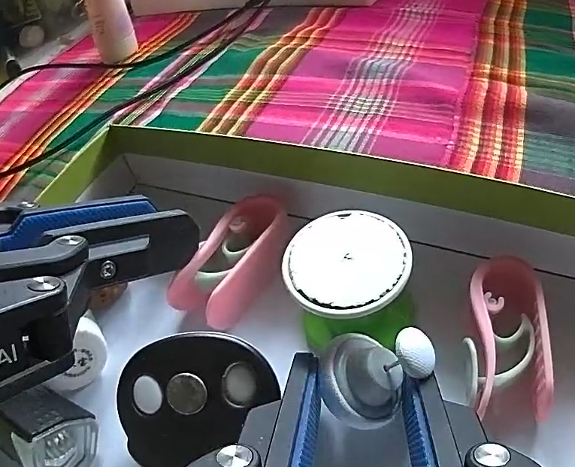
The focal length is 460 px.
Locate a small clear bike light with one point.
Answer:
[55, 443]

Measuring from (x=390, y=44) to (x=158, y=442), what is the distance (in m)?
0.25

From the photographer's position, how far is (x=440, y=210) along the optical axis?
14.0 centimetres

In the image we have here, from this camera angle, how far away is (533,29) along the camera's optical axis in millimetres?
263

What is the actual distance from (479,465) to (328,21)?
30.3cm

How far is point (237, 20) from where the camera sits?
13.33 inches

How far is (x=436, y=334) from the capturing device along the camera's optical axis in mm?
132

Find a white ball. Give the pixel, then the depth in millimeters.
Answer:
[86, 352], 139 millimeters

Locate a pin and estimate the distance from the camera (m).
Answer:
[370,375], 0.107 m

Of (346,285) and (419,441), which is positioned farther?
(346,285)

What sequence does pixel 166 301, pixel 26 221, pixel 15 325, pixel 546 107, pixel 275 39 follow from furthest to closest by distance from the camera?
pixel 275 39, pixel 546 107, pixel 166 301, pixel 26 221, pixel 15 325

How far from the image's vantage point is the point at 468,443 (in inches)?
3.08

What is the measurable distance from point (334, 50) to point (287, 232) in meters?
0.16

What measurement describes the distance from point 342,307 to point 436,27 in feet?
0.80

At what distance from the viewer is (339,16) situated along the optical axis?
308 millimetres

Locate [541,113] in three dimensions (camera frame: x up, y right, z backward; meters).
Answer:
(0.059, 0.119, -0.192)

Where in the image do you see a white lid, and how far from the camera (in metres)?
[347, 266], 0.117 metres

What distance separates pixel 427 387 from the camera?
98 mm

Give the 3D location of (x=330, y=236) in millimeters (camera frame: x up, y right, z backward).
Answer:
(-1, 12, -125)

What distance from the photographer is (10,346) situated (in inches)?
2.94

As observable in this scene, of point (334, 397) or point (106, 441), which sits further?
point (106, 441)
